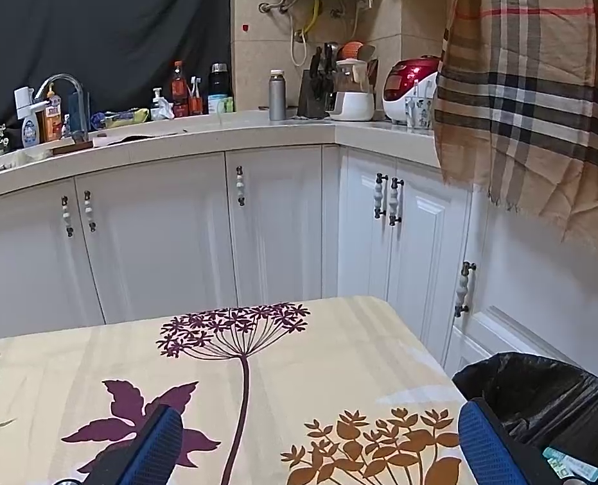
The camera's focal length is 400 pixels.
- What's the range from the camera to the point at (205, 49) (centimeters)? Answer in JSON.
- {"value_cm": 151.6}
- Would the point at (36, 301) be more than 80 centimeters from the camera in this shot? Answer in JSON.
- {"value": true}
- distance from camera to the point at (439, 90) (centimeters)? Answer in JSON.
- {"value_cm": 58.4}
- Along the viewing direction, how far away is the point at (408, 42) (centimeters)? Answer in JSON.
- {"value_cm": 133.0}
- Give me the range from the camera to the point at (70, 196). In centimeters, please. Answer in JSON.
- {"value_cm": 97.3}
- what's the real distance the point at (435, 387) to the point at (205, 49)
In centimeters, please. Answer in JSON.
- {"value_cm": 162.9}
